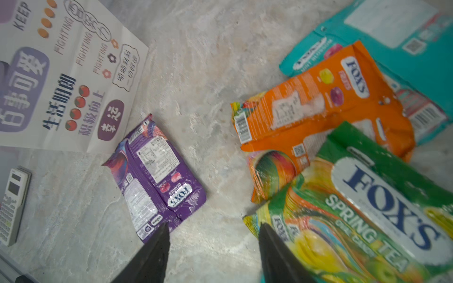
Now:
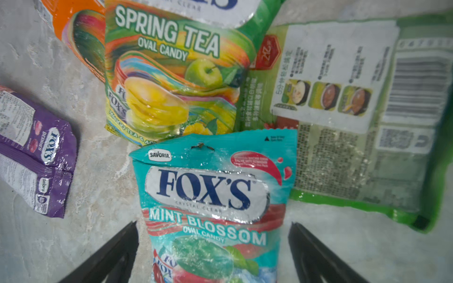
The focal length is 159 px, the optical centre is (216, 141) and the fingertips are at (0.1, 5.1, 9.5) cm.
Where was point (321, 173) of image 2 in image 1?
out of view
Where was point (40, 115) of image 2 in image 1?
[182, 169]
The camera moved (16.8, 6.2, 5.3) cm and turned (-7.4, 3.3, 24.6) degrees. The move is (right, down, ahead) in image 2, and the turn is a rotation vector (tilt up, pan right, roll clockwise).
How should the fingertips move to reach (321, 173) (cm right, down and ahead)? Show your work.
In image 1: out of view, so can't triangulate
Depth by eye ≈ 11.9 cm
Right of the camera ≈ 7.9 cm
Down from the camera ≈ 2.2 cm
From the fingertips = (right, down, depth) - fingertips = (7.9, 2.2, 11.9) - (0.1, 5.1, 9.5) = (7.8, -2.9, 2.4) cm
If I closed now, would that point be between the fingertips? no
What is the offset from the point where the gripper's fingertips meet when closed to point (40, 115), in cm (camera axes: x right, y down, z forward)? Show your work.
In image 1: (182, 169)
Lens distortion: small
With the camera's turn undone = (182, 169) rotated by (7.4, -3.3, -24.6) degrees = (184, 162)
Parallax in x = 184 - 40 = 144 px
Pixels from centre = 184 - 216 = -32 px
Depth = (focal length · move right - pixels from centre · move ahead) / parallax = (159 · 16.8 - (-32) · 5.3) / 144 = (2671.2 - (-169.6)) / 144 = 2840.8 / 144 = 19.7 cm
Right of the camera ≈ -21.9 cm
Down from the camera ≈ -3.0 cm
From the fingertips = (right, down, depth) - fingertips = (-21.9, -3.0, 19.7) - (0.1, 5.1, 9.5) = (-22.0, -8.1, 10.2) cm
If I closed now, would that point be between the fingertips? no
